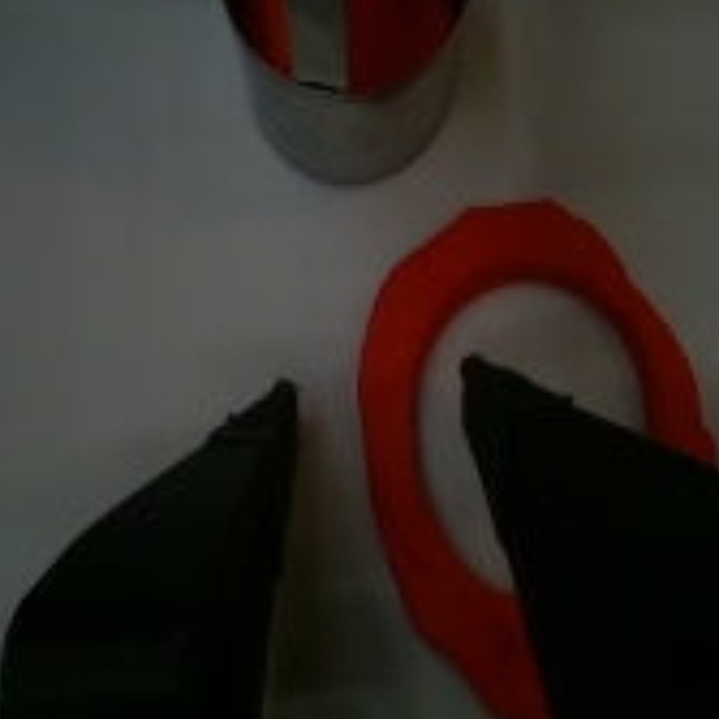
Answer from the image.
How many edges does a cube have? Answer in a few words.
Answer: Twelve edges
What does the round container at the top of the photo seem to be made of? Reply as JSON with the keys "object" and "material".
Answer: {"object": "round container", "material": "metal"}
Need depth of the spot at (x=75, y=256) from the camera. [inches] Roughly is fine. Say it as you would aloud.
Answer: six inches
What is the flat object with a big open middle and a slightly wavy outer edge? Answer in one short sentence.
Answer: It is a red ring-shaped object.
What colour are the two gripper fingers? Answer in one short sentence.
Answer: The gripper fingers are black.
